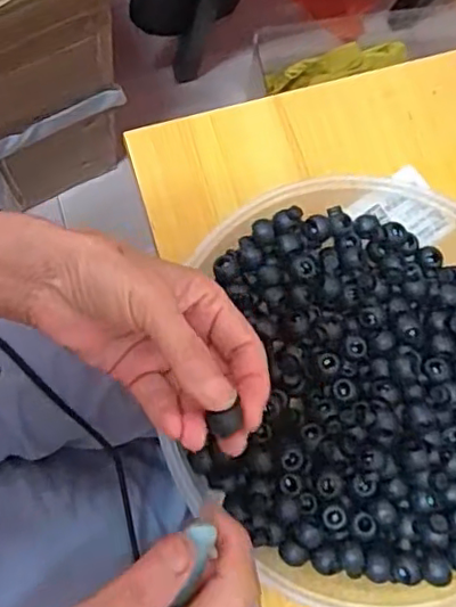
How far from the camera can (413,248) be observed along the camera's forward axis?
41.5 cm

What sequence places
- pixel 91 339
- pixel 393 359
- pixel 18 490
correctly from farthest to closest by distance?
pixel 18 490 → pixel 393 359 → pixel 91 339

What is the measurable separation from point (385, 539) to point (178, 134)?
0.26 meters

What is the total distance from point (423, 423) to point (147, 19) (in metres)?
0.62

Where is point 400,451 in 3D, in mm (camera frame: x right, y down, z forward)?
(88, 76, 379)

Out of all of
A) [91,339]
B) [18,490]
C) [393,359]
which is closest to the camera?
[91,339]

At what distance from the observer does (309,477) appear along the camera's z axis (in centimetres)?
37.6

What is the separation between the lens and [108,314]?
0.939ft

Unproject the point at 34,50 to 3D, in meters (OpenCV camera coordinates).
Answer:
(-0.171, -0.225, 0.524)

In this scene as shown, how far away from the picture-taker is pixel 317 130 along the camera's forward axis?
437 millimetres

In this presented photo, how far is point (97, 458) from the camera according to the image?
568 millimetres

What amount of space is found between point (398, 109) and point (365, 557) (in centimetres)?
27.5

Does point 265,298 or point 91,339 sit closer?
point 91,339

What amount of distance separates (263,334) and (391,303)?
76 millimetres

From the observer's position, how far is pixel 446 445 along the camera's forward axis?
0.38 metres

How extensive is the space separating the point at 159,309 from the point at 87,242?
4.6 centimetres

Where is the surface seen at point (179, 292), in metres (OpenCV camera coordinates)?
(-0.024, -0.007, 0.304)

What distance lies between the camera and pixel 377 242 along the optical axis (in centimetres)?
40.7

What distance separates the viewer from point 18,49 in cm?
50.9

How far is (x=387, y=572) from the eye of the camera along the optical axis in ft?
1.22

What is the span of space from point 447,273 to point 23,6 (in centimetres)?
35.2

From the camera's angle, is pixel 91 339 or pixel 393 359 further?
pixel 393 359

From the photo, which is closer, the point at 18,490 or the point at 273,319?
the point at 273,319
